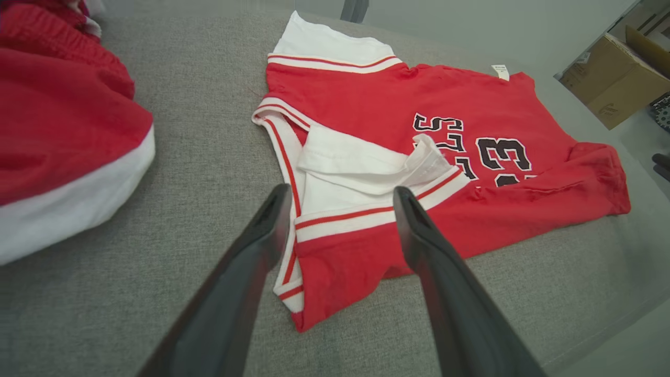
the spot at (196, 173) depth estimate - 0.158 meters.
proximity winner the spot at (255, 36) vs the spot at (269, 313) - The spot at (269, 313).
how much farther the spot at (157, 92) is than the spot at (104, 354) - 0.073 meters.
